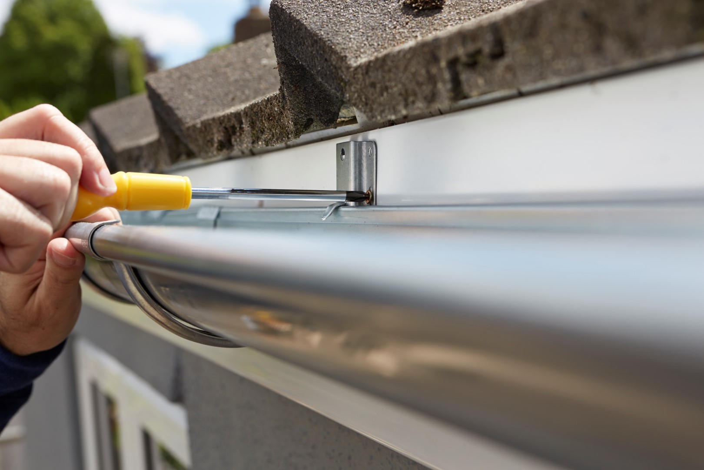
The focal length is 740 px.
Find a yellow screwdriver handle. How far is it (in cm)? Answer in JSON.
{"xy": [137, 194], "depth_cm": 46.7}
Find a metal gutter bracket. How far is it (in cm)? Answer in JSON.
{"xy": [355, 172], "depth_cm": 55.2}
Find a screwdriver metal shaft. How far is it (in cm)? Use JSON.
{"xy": [277, 194], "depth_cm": 52.3}
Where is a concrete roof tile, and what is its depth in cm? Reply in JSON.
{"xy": [224, 100], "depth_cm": 77.9}
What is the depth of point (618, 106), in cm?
40.0
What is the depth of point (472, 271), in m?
0.318
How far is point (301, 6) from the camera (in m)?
0.532
